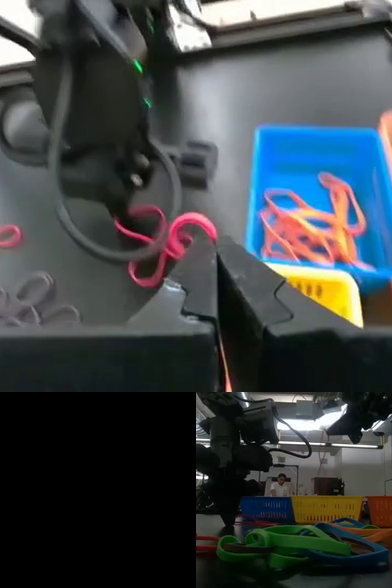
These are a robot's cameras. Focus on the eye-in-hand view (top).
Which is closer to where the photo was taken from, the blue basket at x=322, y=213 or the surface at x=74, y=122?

The closer one is the surface at x=74, y=122.

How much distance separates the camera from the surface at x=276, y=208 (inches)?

It's about 13.7 in away.

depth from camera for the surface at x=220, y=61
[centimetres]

The depth is 57.2 cm.

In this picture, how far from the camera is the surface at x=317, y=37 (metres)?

Depth: 0.591 m.

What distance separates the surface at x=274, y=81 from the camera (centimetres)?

I'd say 52.0 cm.

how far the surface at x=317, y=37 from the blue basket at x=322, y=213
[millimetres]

Close to 382 mm.

